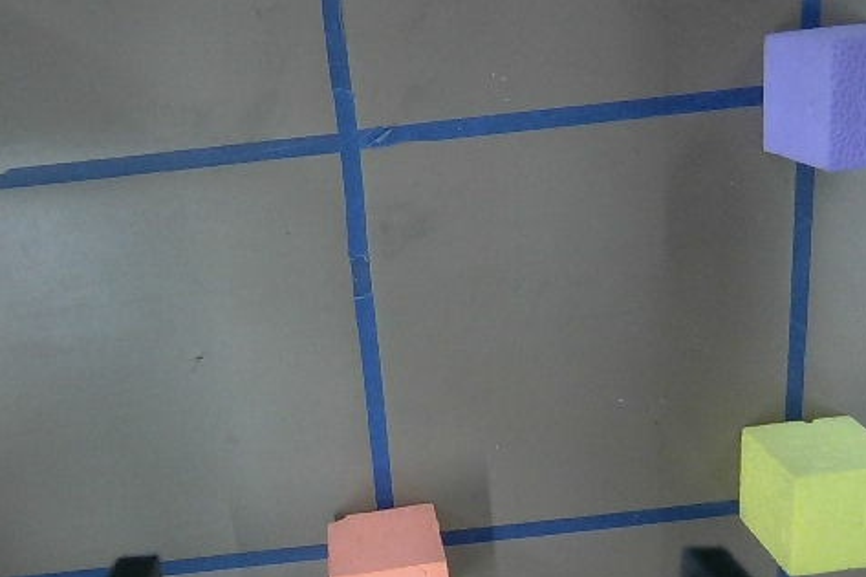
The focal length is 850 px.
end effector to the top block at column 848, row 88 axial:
8.8 in
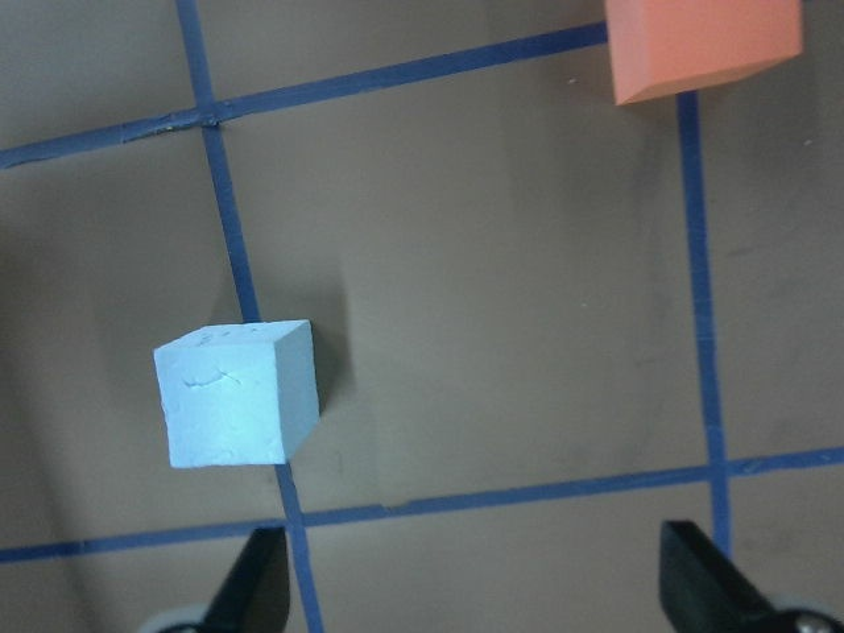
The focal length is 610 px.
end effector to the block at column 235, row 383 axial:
5.1 in
